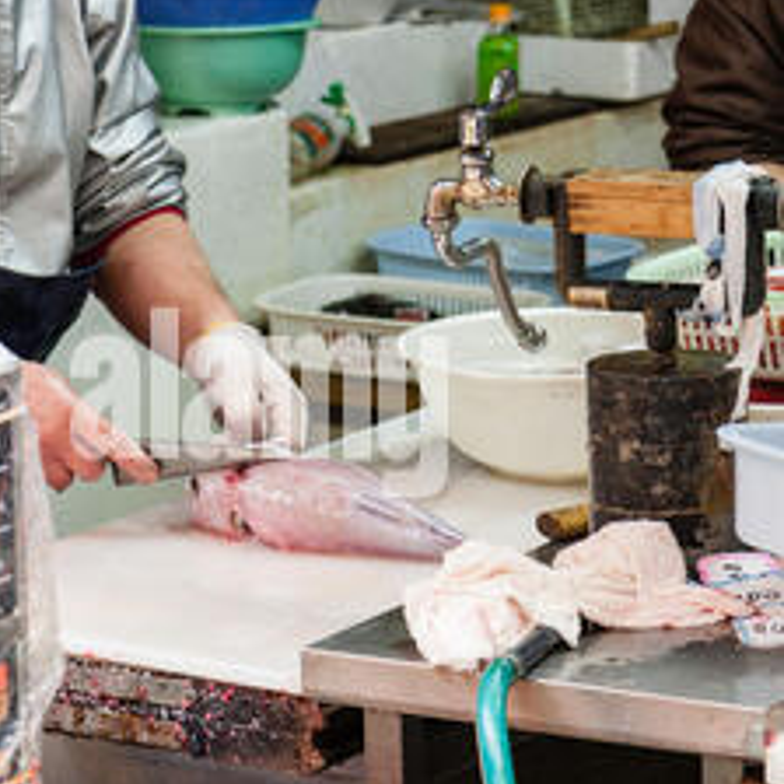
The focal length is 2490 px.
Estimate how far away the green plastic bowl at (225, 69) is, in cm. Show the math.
Edge pixels: (143, 54), (306, 49)
Physical size: about 34.5 cm
Size in the image = sqrt((306 - 143)^2 + (54 - 49)^2) = 163 px
Depth = focal length * physical size / size in the image = 2490 * 34.5 / 163 = 527.0 cm
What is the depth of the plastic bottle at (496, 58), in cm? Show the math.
Edge pixels: (498, 3), (496, 114)
Physical size: about 29.0 cm
Size in the image = sqrt((498 - 496)^2 + (114 - 3)^2) = 111 px
Depth = focal length * physical size / size in the image = 2490 * 29.0 / 111 = 650.5 cm
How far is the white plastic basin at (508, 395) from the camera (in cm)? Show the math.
Edge pixels: (400, 345), (645, 345)
Physical size: about 32.5 cm
Size in the image = 645 - 400 = 245 px
Depth = focal length * physical size / size in the image = 2490 * 32.5 / 245 = 330.3 cm
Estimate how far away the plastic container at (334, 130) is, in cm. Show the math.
Edge pixels: (290, 171), (368, 126)
Physical size: about 21.4 cm
Size in the image = sqrt((368 - 290)^2 + (171 - 126)^2) = 90 px
Depth = focal length * physical size / size in the image = 2490 * 21.4 / 90 = 592.1 cm
